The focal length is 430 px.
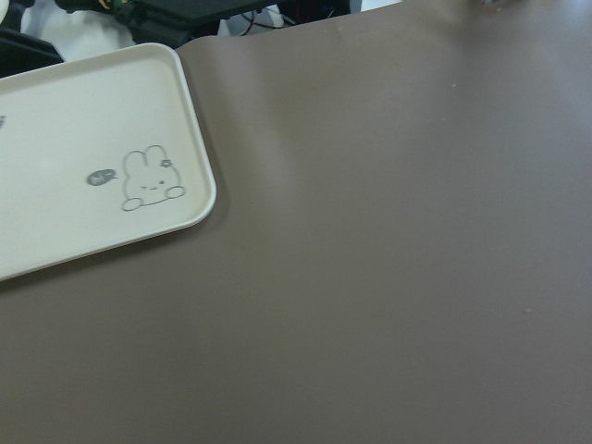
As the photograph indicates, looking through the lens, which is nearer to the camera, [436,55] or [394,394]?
[394,394]

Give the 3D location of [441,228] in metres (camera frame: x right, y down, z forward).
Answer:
(0.130, 0.003, 0.385)

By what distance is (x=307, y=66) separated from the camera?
0.46 metres

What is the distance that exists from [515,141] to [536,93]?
6.6 centimetres

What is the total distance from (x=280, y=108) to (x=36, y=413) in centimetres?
34.2

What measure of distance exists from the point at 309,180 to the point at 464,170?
0.482ft

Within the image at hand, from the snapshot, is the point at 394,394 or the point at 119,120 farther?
the point at 119,120

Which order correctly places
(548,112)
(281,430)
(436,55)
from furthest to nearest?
(436,55) → (548,112) → (281,430)

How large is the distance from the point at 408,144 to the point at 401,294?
5.85 inches

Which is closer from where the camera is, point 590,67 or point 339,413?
point 339,413

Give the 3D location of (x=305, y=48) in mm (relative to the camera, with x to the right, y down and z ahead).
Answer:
(10, -191, 466)

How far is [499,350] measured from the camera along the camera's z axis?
345 millimetres

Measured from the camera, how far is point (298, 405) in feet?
1.09

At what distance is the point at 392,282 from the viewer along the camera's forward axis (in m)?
0.37

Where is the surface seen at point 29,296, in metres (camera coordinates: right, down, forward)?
(-0.231, 0.062, 0.371)

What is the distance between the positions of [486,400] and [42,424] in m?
0.34

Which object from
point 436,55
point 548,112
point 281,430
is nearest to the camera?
point 281,430

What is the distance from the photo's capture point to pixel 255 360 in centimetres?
34.7

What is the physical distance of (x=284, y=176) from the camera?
40.8cm

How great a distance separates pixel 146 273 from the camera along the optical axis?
1.235 ft

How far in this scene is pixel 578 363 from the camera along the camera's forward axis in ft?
1.11

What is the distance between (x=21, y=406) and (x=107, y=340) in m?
0.08

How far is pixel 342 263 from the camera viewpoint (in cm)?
37.5
